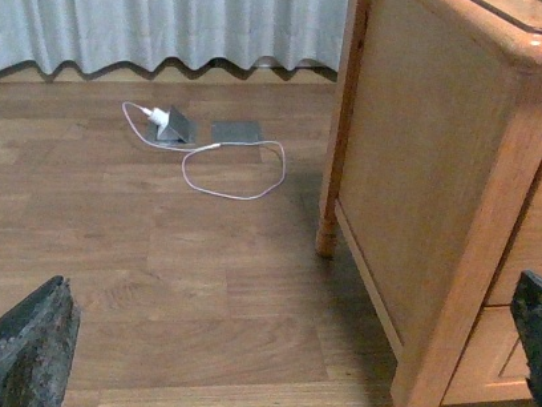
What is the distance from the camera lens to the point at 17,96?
4.965 feet

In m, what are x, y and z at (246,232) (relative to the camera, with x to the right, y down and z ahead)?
(-0.048, 0.055, 1.029)

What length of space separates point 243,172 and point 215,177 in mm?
70

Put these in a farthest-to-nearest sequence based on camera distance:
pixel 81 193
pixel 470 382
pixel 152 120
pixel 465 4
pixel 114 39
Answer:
pixel 114 39 → pixel 152 120 → pixel 81 193 → pixel 470 382 → pixel 465 4

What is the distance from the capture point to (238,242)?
3.279ft

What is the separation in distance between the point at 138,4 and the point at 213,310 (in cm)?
104.8

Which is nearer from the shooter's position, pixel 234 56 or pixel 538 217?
pixel 538 217

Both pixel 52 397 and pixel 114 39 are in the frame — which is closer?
pixel 52 397

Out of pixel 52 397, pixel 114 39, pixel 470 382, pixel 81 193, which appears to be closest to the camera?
pixel 52 397

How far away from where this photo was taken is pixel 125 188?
44.62 inches

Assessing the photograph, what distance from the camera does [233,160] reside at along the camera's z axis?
1.27m

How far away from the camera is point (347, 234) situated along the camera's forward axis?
0.82 meters

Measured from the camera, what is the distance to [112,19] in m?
1.53

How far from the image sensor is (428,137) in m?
0.51

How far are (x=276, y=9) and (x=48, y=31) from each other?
0.69 m

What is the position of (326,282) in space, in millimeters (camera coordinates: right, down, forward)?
(93, 135, 920)

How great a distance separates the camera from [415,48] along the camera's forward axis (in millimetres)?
526

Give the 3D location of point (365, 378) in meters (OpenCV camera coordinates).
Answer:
(0.132, 0.244, 0.755)

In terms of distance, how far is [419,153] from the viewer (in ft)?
1.74

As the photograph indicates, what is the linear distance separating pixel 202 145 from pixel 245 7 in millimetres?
528

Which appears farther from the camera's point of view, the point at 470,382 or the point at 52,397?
the point at 470,382

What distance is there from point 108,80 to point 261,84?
48.8cm

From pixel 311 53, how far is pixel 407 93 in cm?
120.4
